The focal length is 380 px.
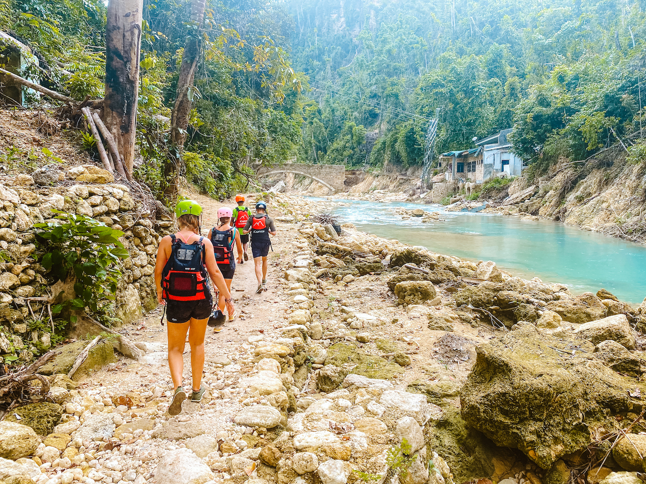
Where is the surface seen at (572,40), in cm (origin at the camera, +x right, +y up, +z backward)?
(2362, 1903, -3522)

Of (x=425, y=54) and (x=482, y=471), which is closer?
(x=482, y=471)

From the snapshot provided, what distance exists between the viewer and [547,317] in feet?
18.2

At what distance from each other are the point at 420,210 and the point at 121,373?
24.7 meters

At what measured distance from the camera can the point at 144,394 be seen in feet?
10.4

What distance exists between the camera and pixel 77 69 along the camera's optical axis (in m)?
7.08

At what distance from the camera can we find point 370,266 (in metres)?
8.95

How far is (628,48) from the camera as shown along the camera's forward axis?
21723mm

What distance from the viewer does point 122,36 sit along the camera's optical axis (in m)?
5.82

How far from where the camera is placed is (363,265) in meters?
8.99

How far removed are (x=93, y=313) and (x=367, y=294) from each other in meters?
4.72

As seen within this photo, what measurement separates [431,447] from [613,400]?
5.24ft

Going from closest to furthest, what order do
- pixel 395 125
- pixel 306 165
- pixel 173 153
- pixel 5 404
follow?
pixel 5 404 → pixel 173 153 → pixel 306 165 → pixel 395 125

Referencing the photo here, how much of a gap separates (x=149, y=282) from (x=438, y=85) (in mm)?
44077

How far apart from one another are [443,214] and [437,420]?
25748 millimetres

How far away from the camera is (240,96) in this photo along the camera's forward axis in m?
16.9

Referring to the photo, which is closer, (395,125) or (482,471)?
(482,471)

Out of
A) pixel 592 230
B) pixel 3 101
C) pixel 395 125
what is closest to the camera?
pixel 3 101

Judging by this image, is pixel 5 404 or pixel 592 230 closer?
pixel 5 404

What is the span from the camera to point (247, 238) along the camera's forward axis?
322 inches

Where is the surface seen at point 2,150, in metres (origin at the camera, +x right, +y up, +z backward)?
(-4.05, 1.16, -4.93)

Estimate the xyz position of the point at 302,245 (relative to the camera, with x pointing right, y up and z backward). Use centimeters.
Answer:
(-53, -9, -1007)

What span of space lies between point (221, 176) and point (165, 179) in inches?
266
